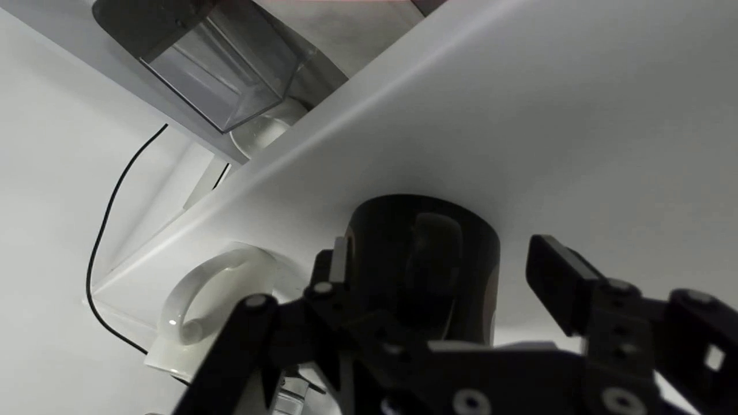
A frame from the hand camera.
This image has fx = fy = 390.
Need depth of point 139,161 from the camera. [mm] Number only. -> 970
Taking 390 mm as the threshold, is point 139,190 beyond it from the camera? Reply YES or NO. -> YES
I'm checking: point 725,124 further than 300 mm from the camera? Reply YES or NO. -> NO
